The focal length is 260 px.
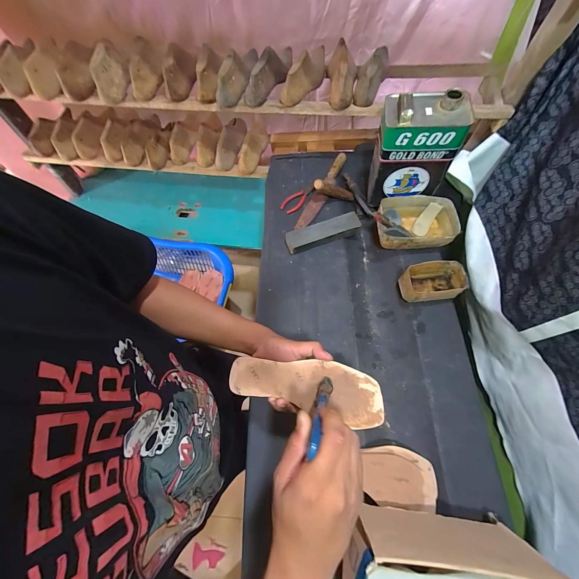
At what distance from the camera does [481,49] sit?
84.2 cm

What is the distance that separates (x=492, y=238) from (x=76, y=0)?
1.300 m

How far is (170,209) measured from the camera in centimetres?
108.9

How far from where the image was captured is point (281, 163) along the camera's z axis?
82.1 cm

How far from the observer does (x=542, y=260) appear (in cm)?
54.9

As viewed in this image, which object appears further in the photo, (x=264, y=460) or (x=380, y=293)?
(x=380, y=293)

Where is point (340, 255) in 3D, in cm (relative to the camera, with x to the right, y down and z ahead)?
(13.1, -8.7, 67.5)

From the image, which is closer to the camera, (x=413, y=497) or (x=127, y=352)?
(x=127, y=352)

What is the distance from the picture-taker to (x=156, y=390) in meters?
0.274

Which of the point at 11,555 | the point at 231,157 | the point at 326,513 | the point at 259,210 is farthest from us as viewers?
the point at 259,210

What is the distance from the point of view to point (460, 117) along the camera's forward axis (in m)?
0.506

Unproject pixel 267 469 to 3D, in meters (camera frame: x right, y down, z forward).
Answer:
(-0.042, 0.340, 0.491)

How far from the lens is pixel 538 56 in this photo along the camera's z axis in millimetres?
558

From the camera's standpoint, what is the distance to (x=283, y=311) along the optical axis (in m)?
0.620

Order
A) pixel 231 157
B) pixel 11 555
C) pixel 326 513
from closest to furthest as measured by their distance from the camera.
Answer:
pixel 11 555 → pixel 326 513 → pixel 231 157

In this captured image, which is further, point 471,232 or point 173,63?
point 471,232

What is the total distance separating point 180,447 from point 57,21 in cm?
110.4

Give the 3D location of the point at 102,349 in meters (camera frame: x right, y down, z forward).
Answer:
(-0.154, 0.050, 0.215)

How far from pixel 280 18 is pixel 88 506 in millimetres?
1165

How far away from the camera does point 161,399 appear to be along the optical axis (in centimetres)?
27.2

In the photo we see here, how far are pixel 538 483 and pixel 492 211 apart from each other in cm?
68.5

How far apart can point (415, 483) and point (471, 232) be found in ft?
2.165

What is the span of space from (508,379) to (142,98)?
1.203 meters
